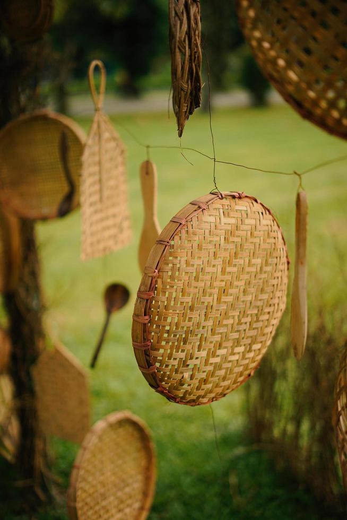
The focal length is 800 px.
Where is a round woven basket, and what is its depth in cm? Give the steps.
Pixel: (210, 299)
Opposite edges: (176, 402), (243, 193)
Apparent size = sqrt((243 - 176)**2 + (402 - 193)**2) = 219 px
Real size ~ 32.8 cm
Distance from the camera = focal length * real size / apparent size = 800 * 32.8 / 219 = 119.8 cm
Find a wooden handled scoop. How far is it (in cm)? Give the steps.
Pixel: (300, 279)
Opposite edges: (298, 359), (301, 190)
Apparent size = sqrt((301 - 298)**2 + (359 - 190)**2) = 169 px
Real size ~ 26.7 cm
Distance from the camera = focal length * real size / apparent size = 800 * 26.7 / 169 = 126.4 cm
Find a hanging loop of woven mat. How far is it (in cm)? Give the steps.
Pixel: (103, 181)
Opposite edges: (98, 60), (104, 254)
Apparent size = sqrt((104 - 98)**2 + (254 - 60)**2) = 194 px
Real size ~ 38.2 cm
Distance from the camera = focal length * real size / apparent size = 800 * 38.2 / 194 = 157.5 cm
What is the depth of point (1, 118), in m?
1.879
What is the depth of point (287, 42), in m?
1.210
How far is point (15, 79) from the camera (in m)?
1.849
